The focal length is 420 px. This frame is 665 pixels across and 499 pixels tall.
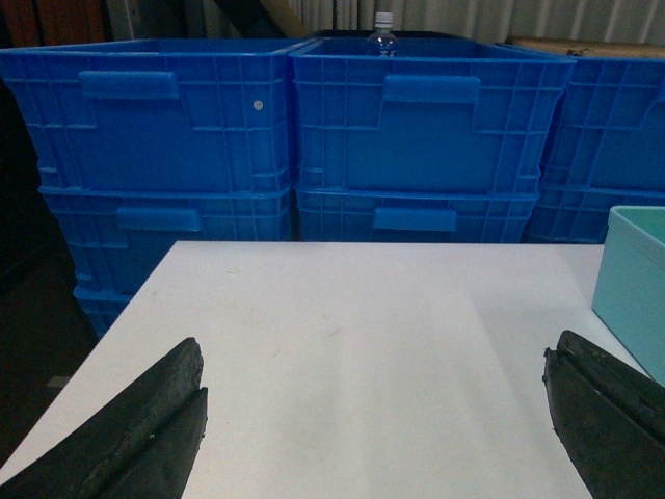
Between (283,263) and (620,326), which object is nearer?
(620,326)

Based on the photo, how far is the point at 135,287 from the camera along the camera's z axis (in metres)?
0.577

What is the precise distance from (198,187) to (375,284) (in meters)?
0.245

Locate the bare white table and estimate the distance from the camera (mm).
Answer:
(353, 333), 386 mm

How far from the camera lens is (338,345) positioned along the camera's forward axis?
14.62 inches

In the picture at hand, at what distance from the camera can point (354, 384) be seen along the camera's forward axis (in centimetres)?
33.2

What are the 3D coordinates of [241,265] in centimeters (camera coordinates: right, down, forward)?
(-11.7, 0.7, 48.3)

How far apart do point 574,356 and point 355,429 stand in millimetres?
228

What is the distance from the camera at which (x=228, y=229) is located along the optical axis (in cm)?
53.5

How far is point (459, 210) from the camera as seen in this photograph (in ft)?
1.775

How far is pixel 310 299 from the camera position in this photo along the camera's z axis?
0.432 meters

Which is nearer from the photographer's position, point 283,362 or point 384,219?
point 283,362

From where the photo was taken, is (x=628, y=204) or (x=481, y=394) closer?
(x=481, y=394)

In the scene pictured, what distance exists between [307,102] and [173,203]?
20.4 cm

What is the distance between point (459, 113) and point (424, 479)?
15.26 inches

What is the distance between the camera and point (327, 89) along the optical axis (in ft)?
1.556

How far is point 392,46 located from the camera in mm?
761

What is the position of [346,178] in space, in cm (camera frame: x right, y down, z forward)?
(0.4, -10.3, 53.1)
